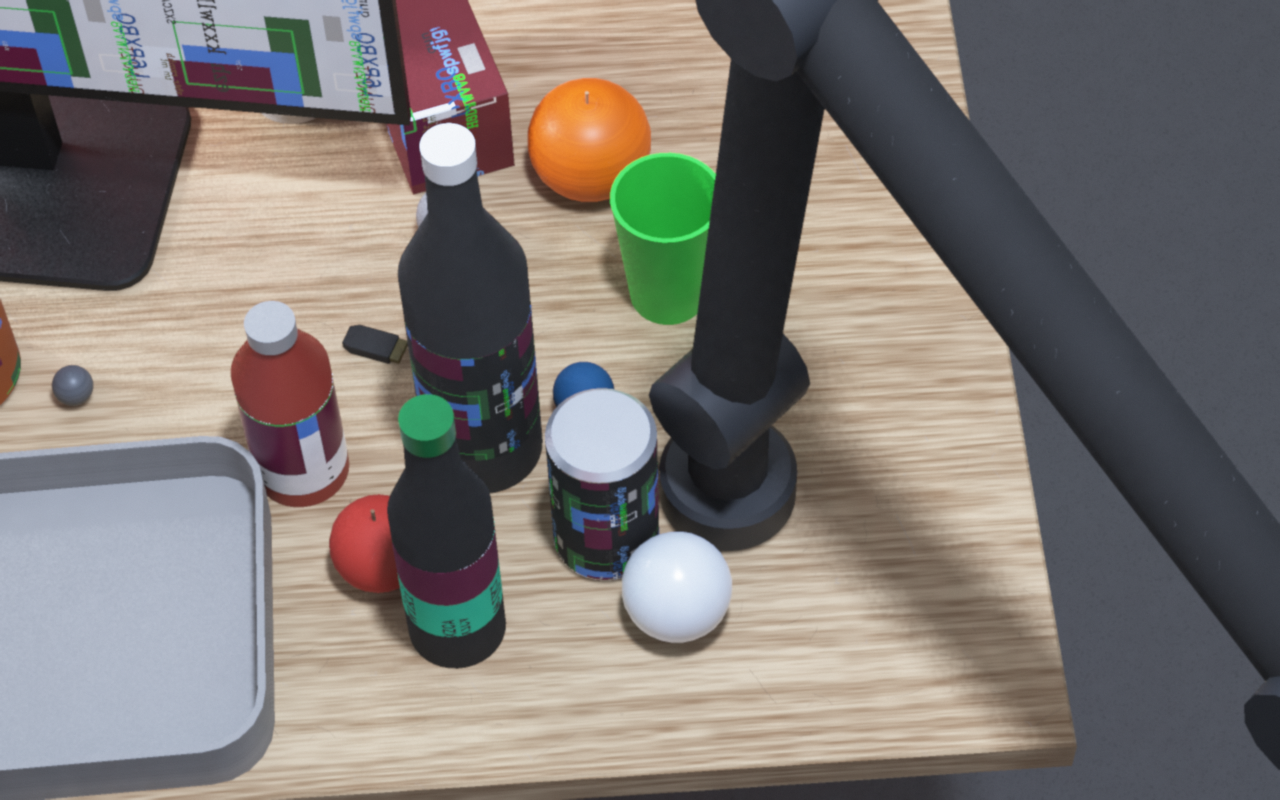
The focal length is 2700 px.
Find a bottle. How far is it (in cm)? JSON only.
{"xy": [289, 408], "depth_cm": 161.2}
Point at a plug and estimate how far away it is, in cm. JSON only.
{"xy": [374, 344], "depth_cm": 176.2}
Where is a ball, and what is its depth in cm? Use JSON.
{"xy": [72, 385], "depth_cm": 173.0}
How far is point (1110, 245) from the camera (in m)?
2.98
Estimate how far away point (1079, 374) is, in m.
1.25
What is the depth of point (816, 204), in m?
1.83
